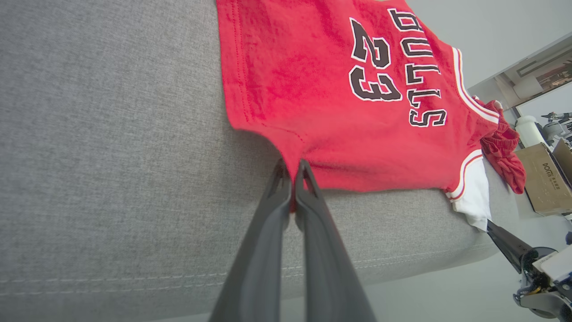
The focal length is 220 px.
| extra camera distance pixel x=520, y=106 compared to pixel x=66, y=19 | 308.3 centimeters |
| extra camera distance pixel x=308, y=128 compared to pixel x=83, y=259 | 6.7 centimeters |
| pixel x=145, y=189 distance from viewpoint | 12.1 centimeters |
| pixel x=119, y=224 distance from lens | 11.3 centimeters |
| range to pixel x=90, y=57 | 12.0 centimeters |
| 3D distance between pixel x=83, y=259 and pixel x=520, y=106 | 493.5 centimeters |
